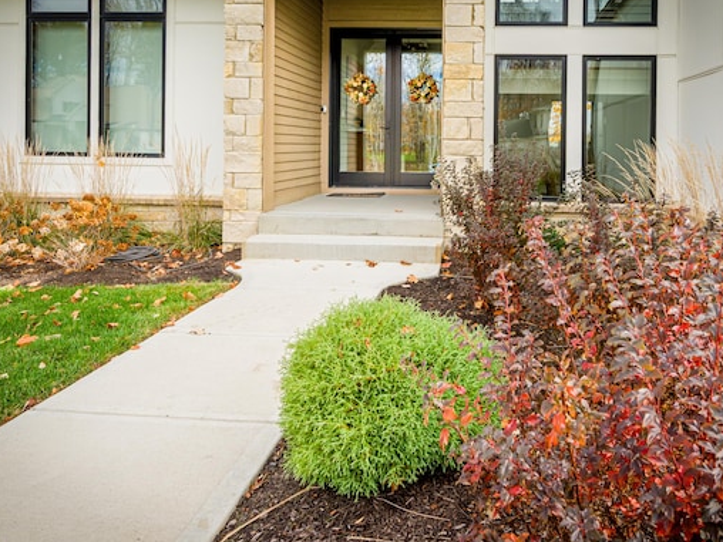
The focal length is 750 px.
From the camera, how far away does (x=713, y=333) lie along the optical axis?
165 centimetres

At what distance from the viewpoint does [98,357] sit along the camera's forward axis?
4.47m

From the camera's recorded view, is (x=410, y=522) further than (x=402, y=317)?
No

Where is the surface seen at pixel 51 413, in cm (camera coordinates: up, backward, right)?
(-68, -365, -147)

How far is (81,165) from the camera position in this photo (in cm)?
953

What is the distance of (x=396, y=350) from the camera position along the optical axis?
2892 mm

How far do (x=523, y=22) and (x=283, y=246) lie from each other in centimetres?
356

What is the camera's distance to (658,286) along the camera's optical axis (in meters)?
2.07

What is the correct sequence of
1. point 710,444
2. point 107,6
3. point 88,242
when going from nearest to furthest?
point 710,444, point 88,242, point 107,6

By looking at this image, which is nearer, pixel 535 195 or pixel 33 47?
pixel 535 195

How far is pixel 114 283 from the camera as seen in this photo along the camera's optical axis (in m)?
6.77

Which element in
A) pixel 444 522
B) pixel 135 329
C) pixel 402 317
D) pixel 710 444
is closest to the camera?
pixel 710 444

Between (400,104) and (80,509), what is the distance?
9.92 meters

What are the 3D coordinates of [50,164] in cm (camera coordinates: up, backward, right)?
(134, -963, -391)

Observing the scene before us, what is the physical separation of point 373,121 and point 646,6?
4.94 metres

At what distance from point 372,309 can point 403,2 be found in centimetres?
939

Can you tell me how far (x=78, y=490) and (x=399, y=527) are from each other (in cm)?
122

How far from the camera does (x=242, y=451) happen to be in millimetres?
3189

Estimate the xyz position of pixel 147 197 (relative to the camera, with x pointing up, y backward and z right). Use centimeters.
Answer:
(91, -935, -262)

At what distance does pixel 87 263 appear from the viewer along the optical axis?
735 centimetres

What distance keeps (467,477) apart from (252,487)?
1.27 m

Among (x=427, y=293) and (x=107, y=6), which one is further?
(x=107, y=6)

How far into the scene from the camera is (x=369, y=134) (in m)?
12.0
